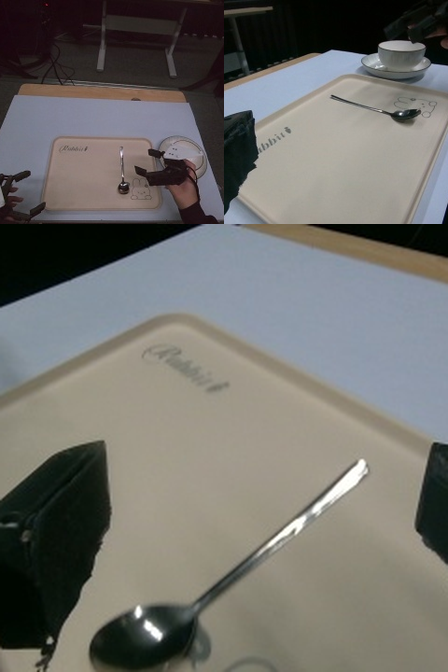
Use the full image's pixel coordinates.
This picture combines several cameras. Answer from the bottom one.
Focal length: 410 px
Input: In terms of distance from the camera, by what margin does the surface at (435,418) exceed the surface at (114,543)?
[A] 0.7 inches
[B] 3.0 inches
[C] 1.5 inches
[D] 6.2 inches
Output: C
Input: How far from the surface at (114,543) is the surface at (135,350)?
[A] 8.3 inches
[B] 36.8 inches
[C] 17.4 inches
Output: A
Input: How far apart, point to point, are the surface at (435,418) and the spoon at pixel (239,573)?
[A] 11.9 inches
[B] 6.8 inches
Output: B
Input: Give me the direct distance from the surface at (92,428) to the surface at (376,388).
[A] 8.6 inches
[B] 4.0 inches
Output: A
